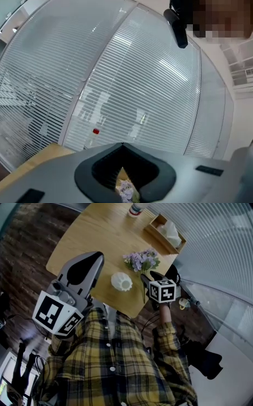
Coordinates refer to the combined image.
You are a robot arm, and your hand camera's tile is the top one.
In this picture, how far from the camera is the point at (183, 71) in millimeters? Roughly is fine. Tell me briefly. The estimated depth of the point at (183, 71) from the camera is 736 mm.
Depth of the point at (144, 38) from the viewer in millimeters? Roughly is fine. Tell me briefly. Looking through the camera, the point at (144, 38) is about 644 mm away.
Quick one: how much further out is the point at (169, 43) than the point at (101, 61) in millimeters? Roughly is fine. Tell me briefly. The depth of the point at (169, 43) exceeds that of the point at (101, 61) by 194 mm.
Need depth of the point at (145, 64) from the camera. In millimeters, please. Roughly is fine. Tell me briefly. Relative to the camera, the point at (145, 64) sits at a depth of 623 mm.
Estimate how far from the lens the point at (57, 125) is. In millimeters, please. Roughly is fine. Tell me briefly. The distance between the lens and the point at (57, 125) is 424 mm.
